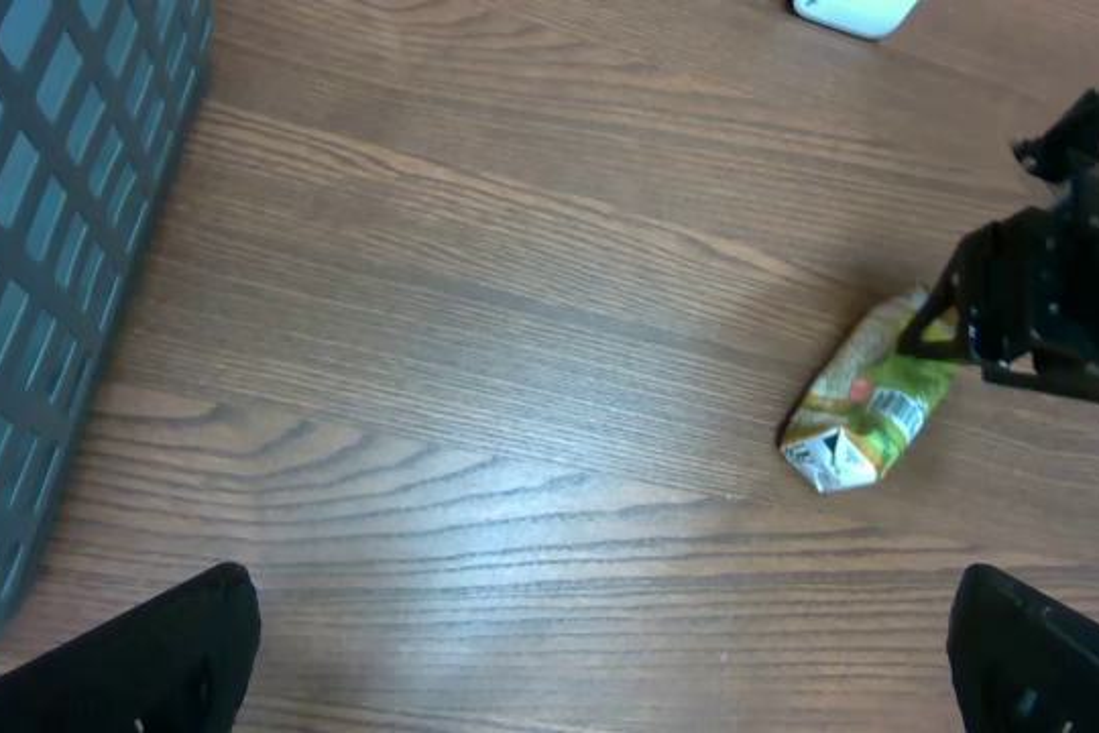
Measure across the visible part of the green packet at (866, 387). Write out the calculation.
Actual size ≈ 6.2 cm
Edge pixels: (830, 359), (918, 428)
Size in pixels = sqrt((918 - 830)^2 + (428 - 359)^2) = 112 px
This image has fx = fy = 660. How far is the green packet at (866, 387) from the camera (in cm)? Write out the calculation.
Distance = focal length * actual size / size in pixels = 660 * 6.2 / 112 = 36.5 cm
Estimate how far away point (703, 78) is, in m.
0.453
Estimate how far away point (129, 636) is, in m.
0.072
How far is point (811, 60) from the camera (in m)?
0.488
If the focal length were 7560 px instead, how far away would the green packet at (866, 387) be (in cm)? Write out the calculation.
Distance = focal length * actual size / size in pixels = 7560 * 6.2 / 112 = 418.5 cm
